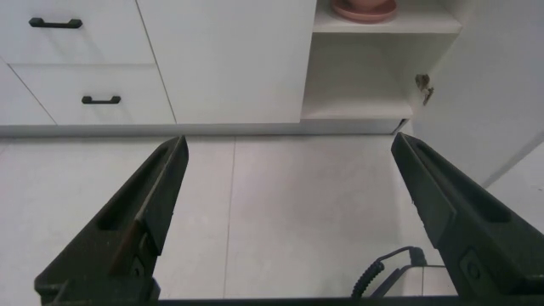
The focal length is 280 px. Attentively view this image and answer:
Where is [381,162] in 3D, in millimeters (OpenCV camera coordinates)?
(374, 21, 964)

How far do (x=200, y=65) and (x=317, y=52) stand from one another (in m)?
0.592

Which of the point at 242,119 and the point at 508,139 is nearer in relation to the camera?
the point at 508,139

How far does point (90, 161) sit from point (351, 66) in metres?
1.001

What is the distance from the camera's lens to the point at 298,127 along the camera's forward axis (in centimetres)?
100.1

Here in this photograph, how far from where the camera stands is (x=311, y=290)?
2.274ft

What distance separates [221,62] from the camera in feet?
2.394

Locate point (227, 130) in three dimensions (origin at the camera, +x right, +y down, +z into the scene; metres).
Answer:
(-0.161, -0.094, 0.996)

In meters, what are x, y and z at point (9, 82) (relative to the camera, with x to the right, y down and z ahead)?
(-0.714, -0.203, 0.742)

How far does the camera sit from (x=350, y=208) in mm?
846

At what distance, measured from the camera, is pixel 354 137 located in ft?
3.398

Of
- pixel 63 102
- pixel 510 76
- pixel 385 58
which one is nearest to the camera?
pixel 510 76

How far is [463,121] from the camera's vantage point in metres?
0.732

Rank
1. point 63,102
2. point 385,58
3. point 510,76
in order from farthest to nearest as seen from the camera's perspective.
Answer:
1. point 385,58
2. point 63,102
3. point 510,76

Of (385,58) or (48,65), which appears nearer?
(48,65)

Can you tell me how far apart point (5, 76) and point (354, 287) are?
1.062 metres

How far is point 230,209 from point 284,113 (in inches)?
13.28

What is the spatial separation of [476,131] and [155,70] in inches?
33.28

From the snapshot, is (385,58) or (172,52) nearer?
(172,52)

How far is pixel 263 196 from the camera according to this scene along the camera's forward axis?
0.859 m

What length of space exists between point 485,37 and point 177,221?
2.980 feet

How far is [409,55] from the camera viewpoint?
91.1cm

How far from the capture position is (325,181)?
906 millimetres
